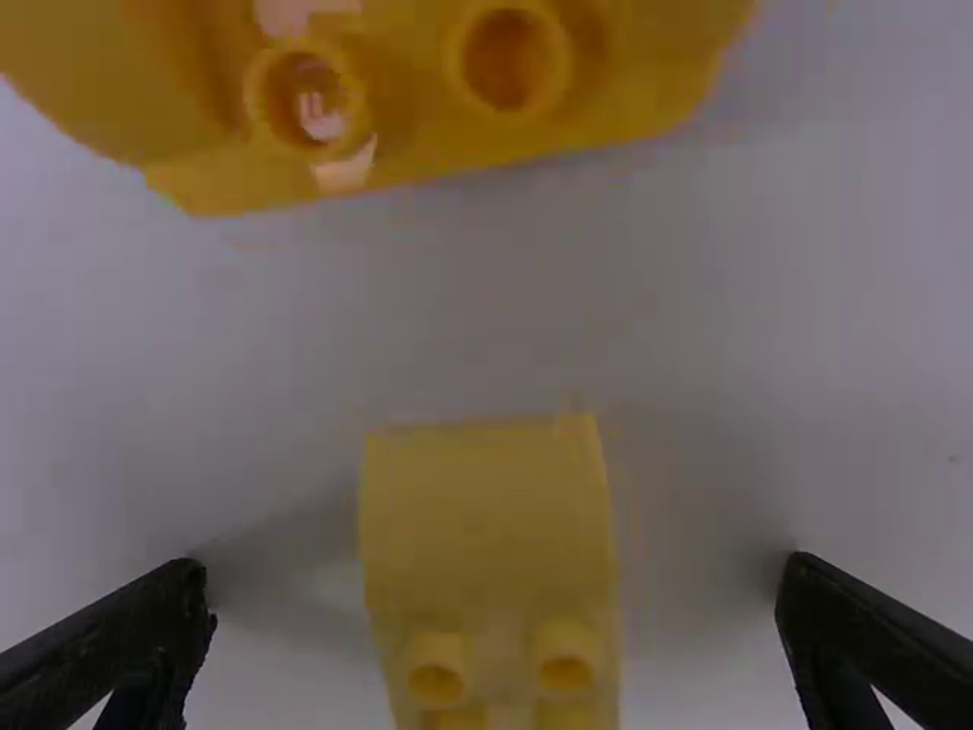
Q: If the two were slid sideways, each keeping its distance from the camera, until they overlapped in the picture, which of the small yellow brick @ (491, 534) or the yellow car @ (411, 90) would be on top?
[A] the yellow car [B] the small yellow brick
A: A
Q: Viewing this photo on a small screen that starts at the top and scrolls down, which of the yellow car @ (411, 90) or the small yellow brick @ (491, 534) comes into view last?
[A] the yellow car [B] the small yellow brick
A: B
